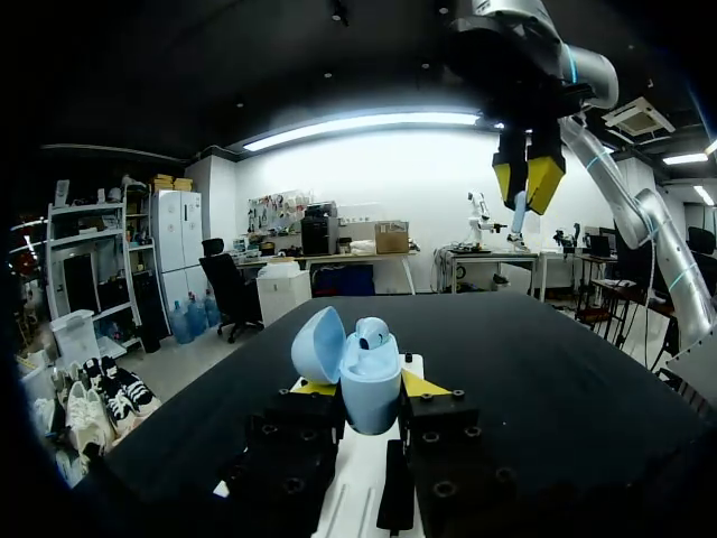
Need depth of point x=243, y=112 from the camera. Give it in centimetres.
Point x=243, y=112 sits about 243.6 cm away.
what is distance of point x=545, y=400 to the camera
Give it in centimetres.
Looks like 19.6 cm.
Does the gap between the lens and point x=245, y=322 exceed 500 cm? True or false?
false
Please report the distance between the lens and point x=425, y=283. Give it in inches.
It's 121.3 in away.
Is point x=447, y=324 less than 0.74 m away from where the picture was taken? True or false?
true
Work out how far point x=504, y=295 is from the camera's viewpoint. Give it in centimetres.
Somewhere near 63.1 cm.
